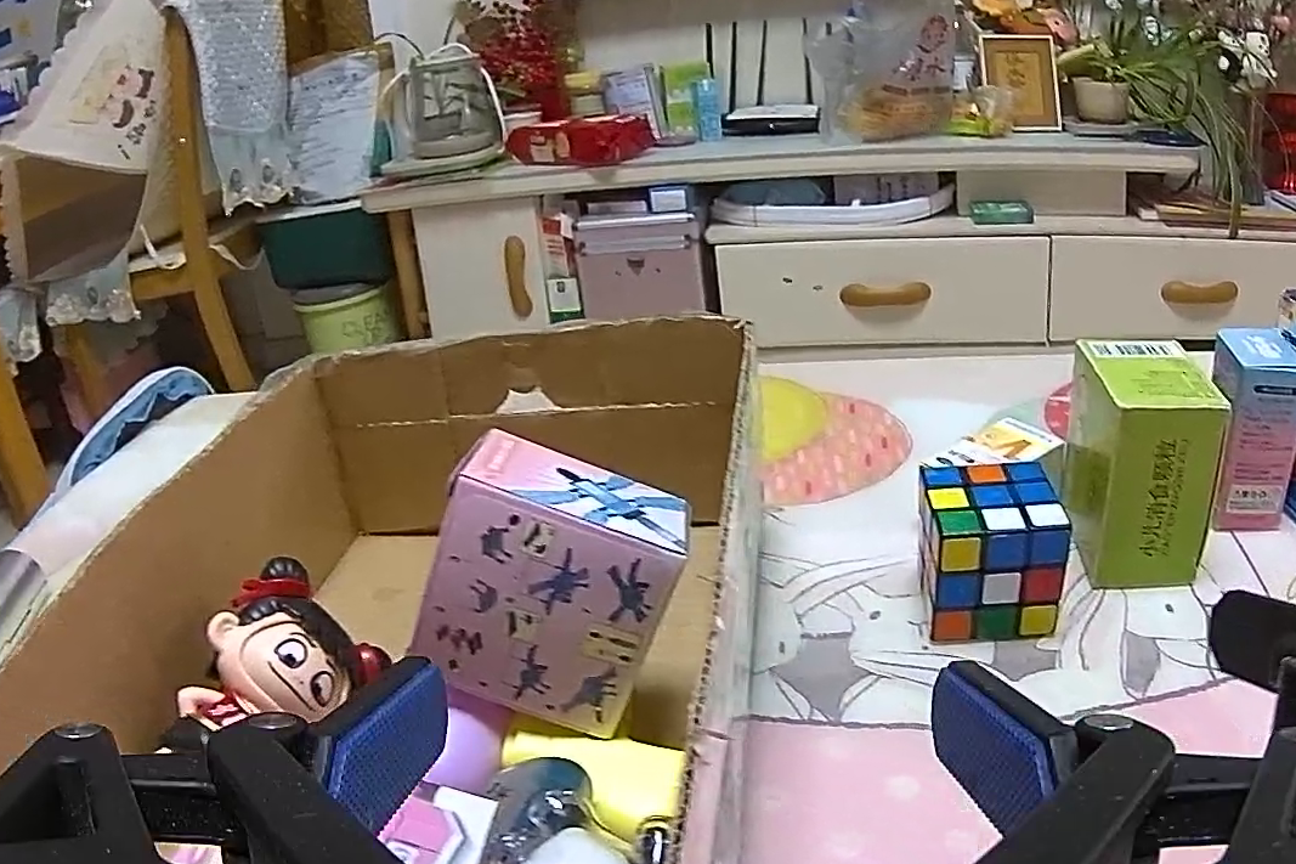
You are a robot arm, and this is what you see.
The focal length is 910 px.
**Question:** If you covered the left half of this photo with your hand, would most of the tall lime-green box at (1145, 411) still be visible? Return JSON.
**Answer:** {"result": "yes"}

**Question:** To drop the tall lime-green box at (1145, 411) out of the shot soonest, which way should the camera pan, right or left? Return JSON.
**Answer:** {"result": "left"}

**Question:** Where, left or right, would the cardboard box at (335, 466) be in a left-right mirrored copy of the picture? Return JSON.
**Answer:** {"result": "right"}

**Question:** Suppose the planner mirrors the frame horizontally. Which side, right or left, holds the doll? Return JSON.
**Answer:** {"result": "right"}

